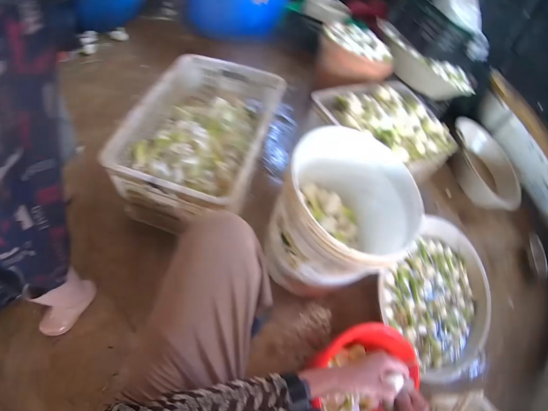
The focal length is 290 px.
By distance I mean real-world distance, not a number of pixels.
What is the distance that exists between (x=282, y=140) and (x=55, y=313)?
0.990m

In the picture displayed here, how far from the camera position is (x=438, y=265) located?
884 mm

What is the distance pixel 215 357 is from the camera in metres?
0.371

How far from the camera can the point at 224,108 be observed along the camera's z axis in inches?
32.86

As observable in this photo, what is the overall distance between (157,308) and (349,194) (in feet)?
2.002

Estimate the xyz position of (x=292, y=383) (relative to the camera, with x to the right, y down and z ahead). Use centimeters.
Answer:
(3.3, 24.2, 34.4)

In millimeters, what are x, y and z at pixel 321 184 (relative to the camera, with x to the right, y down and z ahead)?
(139, -61, 840)

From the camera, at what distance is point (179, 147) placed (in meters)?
0.755

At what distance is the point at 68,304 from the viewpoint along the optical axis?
0.594m

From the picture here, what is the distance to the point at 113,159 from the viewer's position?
64.1cm

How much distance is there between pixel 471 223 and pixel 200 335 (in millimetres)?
1436

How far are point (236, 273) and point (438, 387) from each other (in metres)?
0.769

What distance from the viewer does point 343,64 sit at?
1.031 metres

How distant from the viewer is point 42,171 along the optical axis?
12.83 inches

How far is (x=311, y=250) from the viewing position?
56.9 centimetres

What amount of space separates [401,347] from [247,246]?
47.1 cm

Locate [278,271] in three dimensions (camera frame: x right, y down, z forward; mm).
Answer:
(14, 173, 753)

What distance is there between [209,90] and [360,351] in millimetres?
937
